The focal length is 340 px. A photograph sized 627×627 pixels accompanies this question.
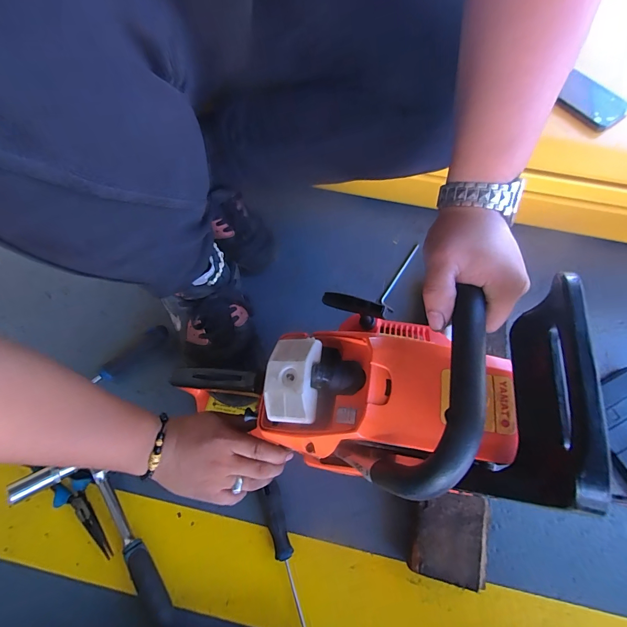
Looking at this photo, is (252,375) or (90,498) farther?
(90,498)

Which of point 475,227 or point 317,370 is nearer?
point 475,227

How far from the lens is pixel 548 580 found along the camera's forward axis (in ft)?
1.394

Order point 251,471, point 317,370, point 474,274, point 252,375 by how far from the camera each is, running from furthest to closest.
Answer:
point 252,375 → point 251,471 → point 317,370 → point 474,274

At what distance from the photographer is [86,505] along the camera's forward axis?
44.0 cm

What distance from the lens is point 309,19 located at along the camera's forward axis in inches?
13.06

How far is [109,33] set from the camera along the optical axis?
0.154 metres

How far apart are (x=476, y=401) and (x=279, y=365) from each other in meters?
0.183

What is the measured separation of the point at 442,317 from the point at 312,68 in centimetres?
29.1

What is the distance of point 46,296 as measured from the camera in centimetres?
57.1

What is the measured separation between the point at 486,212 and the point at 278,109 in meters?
0.260

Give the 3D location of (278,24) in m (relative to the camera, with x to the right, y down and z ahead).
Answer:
(-0.035, -0.292, 0.342)

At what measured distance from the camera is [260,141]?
1.337 feet

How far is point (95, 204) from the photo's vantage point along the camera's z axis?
0.579 ft

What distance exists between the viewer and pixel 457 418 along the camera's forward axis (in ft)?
0.756

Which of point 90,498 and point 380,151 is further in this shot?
point 90,498

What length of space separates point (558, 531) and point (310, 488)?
0.330 m

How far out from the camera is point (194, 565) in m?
0.430

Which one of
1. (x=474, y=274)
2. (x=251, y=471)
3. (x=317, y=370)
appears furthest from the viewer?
(x=251, y=471)

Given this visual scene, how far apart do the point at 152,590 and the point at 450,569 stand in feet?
1.143

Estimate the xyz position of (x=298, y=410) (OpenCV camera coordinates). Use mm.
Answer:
(-14, 92, 320)

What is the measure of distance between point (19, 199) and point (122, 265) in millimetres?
91

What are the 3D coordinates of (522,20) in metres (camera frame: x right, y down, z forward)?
(0.142, -0.199, 0.230)
